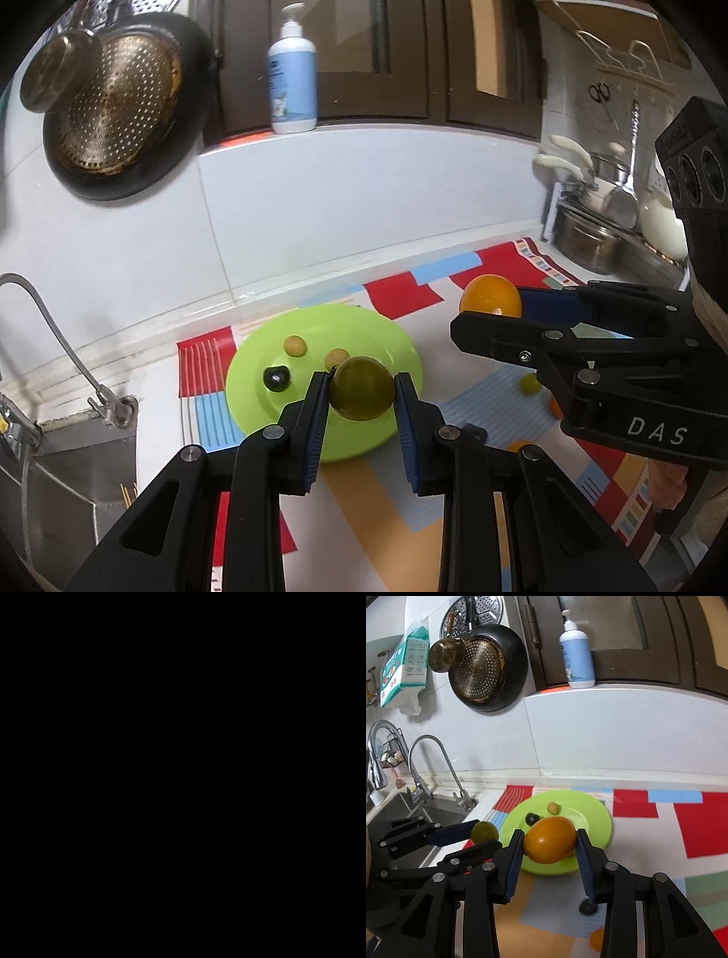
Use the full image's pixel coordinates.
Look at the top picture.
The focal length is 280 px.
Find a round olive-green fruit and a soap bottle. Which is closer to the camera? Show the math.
Round olive-green fruit: pixel (361, 388), depth ≈ 10.8 cm
Soap bottle: pixel (291, 72), depth ≈ 22.8 cm
Depths: 10.8 < 22.8
Closer to the camera: round olive-green fruit
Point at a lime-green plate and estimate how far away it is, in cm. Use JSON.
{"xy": [254, 364], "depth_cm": 30.6}
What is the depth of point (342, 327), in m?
0.357
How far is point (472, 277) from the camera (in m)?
0.462
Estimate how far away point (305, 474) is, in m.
0.068
